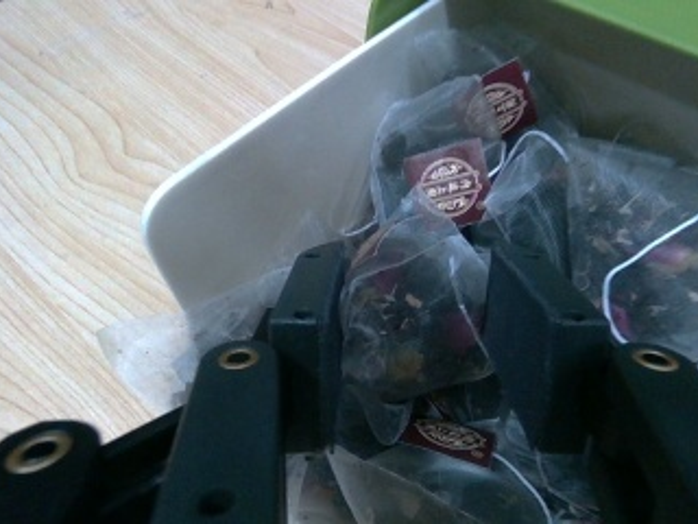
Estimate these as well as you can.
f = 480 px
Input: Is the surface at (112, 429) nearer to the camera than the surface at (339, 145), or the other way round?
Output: surface at (339, 145)
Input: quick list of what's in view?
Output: Black gripper jaws, mesh sachets with dark red tags and white strings, a white container, something green at the top, and a light wood-grain surface.
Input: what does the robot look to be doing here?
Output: Picking up a tea bag
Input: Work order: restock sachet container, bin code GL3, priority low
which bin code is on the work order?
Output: GL3
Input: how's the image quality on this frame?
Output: It's a bit soft and grainy, with dull, fairly dim lighting.
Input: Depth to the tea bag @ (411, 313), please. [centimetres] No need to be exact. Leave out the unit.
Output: 10
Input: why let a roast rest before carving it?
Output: Resting lets the juices settle back into the meat, so less runs out when you cut it.
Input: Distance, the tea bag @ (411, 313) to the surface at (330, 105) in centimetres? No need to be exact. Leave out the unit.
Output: 5
